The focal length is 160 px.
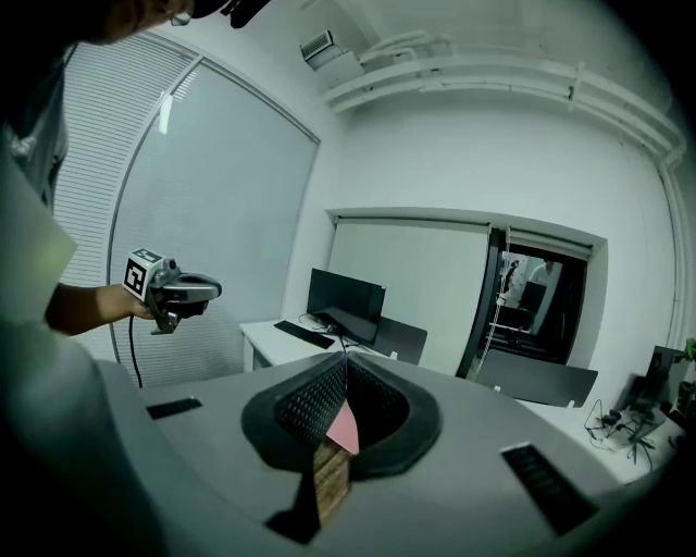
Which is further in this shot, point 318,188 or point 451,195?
point 318,188

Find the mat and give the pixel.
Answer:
(340, 428)

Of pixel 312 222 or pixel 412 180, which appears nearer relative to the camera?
pixel 412 180

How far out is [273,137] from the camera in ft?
2.960

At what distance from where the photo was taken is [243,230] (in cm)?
91.3

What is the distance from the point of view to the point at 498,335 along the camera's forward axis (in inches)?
34.87

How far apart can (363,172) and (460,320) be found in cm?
137.6

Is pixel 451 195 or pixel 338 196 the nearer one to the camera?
pixel 451 195

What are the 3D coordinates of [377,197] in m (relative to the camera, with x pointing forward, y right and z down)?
(1.192, 0.211, -0.600)

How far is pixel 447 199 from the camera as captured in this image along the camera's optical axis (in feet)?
3.016

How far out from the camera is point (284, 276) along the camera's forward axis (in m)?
1.249

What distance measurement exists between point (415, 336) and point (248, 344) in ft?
3.547

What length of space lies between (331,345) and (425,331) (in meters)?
0.597

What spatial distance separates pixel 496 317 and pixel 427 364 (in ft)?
1.915

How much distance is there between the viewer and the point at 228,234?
33.28 inches

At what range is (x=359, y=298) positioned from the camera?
99.6cm

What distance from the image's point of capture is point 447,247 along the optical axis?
1.026 m

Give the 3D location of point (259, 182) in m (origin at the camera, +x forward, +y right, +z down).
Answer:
(0.923, -0.602, -0.615)
